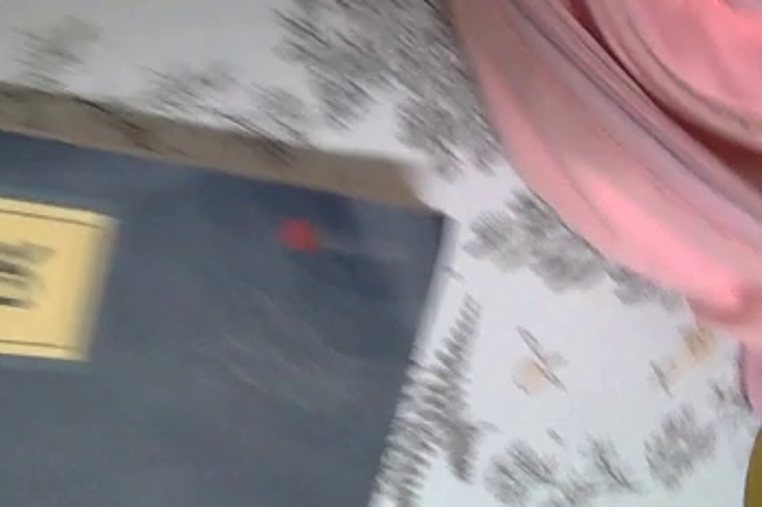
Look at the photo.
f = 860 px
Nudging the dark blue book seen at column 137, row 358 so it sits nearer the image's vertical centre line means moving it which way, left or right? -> right
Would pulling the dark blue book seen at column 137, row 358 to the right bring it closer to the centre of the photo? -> yes
